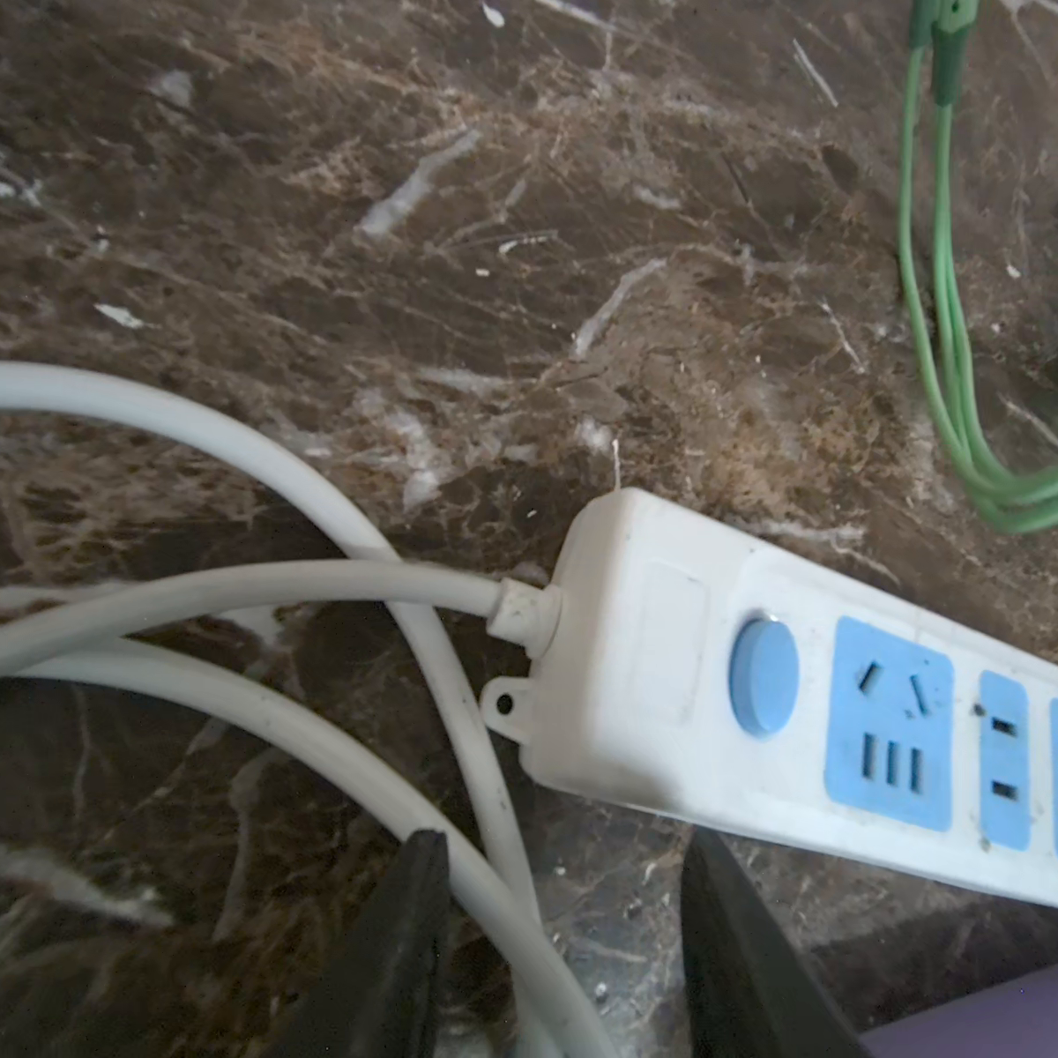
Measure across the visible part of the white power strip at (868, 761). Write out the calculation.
Physical size ≈ 5.3 cm
Edge pixels: (831, 853), (930, 613)
Size in the image = √((930 − 831)² + (853 − 613)²) = 260 px
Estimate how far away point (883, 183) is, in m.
0.208
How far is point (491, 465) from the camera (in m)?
0.131
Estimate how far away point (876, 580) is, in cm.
16.7
